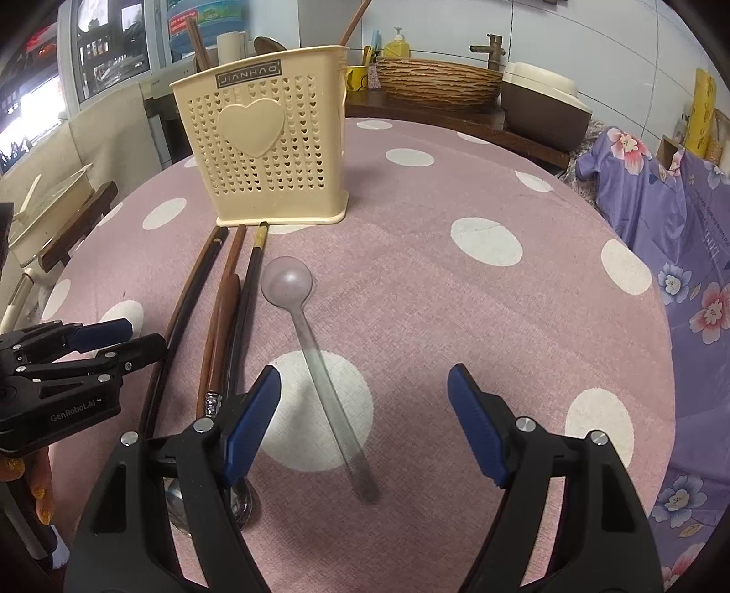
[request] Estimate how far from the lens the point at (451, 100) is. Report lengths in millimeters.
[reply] 567
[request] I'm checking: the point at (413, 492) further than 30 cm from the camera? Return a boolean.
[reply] false
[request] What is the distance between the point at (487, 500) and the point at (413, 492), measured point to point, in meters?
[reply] 0.039
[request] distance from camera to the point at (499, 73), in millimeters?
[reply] 518
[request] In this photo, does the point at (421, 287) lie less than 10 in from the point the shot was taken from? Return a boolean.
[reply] true
